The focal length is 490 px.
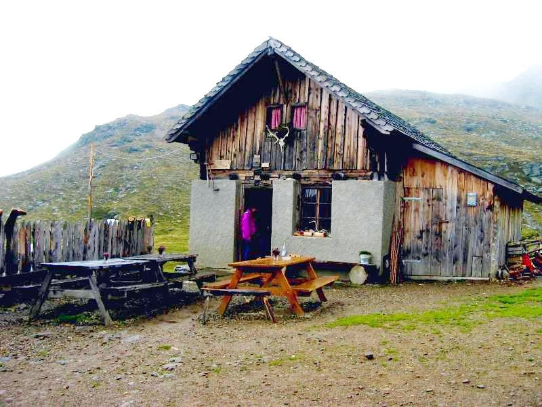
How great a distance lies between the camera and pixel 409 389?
5.00 metres

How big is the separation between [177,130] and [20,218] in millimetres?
25774

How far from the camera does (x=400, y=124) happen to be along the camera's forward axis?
15828 millimetres

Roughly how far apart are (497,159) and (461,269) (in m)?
32.9

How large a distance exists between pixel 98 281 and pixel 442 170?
923 cm

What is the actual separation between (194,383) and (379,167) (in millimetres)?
8853

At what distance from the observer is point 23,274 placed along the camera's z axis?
10094mm

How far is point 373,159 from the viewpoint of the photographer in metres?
12.9

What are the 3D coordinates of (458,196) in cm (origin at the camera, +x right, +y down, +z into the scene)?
(501, -19, 1305)

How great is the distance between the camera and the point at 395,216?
13656 millimetres

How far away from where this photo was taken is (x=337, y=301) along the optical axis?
1051 centimetres

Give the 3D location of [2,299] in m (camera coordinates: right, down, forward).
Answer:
(-5.37, 1.92, 9.77)

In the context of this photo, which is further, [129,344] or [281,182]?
[281,182]

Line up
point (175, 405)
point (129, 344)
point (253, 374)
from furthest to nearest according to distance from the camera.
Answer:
point (129, 344) > point (253, 374) > point (175, 405)

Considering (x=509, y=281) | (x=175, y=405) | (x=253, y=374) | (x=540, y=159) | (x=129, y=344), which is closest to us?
(x=175, y=405)

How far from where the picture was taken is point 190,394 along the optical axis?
5098mm

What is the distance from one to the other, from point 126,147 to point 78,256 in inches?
2021

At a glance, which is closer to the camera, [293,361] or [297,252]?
[293,361]

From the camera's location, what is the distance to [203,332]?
7.84 metres

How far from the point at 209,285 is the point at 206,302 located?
2.20 feet

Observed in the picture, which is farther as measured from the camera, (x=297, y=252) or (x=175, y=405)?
(x=297, y=252)

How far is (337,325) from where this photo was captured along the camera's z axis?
7.95 metres

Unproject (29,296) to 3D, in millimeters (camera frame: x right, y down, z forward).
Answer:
(-5024, 1924, 10164)
